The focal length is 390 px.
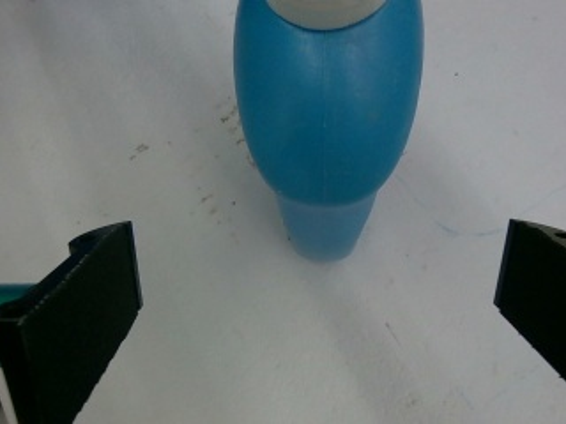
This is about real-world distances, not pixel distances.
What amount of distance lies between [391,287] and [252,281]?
8.9 centimetres

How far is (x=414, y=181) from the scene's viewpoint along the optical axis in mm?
256

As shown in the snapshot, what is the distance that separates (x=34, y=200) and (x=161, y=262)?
0.372ft

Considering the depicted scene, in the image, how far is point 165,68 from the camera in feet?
0.97

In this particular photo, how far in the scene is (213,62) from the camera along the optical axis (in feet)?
0.96

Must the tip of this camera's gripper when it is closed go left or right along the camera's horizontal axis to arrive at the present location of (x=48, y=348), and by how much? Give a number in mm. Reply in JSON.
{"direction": "left", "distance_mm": 46}

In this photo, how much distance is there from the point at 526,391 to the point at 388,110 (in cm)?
21.2

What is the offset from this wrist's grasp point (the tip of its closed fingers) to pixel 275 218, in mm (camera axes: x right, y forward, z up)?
(-12, 146, 4)

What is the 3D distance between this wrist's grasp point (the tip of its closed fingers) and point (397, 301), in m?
0.15

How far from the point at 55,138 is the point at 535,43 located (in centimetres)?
35.9

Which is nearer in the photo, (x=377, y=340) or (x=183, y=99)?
(x=377, y=340)

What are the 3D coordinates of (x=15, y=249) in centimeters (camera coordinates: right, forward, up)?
(-19.5, 27.2, -2.8)

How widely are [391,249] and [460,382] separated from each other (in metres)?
0.09

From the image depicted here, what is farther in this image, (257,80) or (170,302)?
(170,302)

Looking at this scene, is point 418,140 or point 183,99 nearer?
point 418,140

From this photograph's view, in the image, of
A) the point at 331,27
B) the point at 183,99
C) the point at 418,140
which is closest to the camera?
the point at 331,27

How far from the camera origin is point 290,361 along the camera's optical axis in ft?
0.77

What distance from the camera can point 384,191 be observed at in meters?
0.26

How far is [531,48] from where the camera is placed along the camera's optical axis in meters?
0.27

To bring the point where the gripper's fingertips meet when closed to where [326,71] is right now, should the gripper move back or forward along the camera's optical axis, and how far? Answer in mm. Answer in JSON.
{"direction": "back", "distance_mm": 22}

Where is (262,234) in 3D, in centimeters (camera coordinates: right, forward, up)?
(-1.4, 25.7, -1.5)

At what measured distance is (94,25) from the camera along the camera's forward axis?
31.4cm

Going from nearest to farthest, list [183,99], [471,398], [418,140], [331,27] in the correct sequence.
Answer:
[331,27] < [471,398] < [418,140] < [183,99]

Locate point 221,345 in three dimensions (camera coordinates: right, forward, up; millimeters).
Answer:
(-39, 242, -85)

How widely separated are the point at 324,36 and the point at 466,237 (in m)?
0.20

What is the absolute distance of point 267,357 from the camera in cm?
23.8

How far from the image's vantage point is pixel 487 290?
0.772ft
